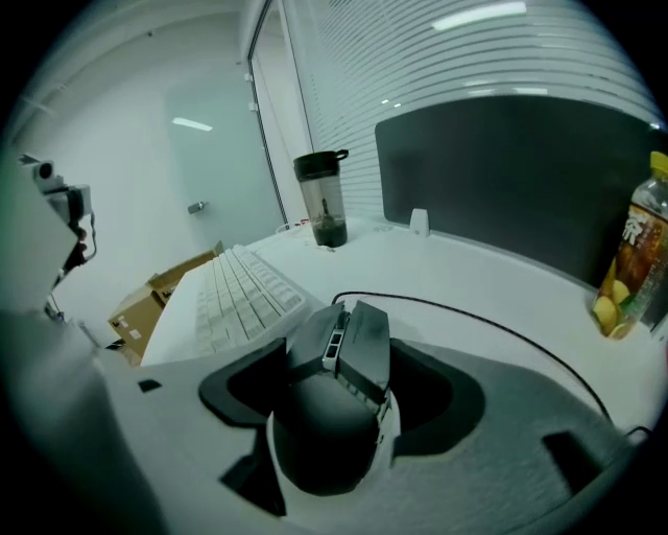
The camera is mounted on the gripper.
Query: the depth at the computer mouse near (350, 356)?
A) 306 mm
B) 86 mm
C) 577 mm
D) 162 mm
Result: B)
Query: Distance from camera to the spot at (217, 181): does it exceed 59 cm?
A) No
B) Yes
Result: B)
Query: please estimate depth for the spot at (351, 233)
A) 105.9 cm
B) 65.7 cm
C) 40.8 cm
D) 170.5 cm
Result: C)
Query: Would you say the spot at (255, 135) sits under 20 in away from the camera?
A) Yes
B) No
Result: B)
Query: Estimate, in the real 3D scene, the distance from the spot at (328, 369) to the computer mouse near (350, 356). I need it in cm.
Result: 1.6 cm
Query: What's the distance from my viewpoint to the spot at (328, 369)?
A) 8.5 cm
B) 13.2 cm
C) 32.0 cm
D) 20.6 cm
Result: A)
